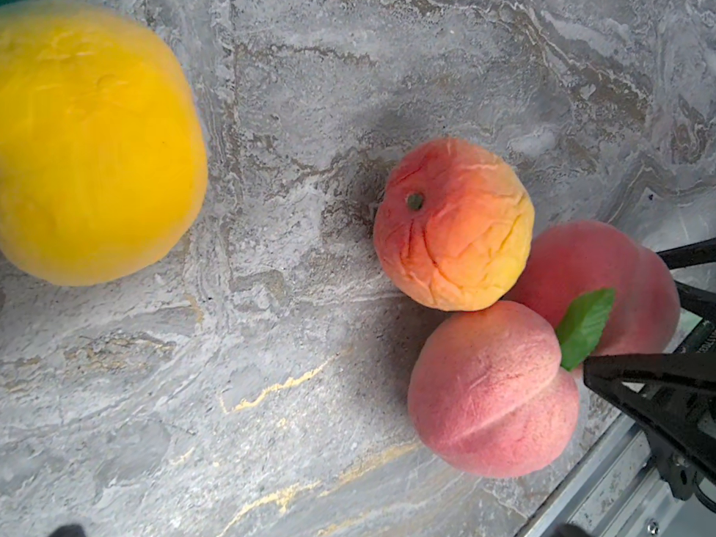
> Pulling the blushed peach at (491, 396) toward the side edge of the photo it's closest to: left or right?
right
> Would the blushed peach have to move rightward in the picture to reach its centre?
no
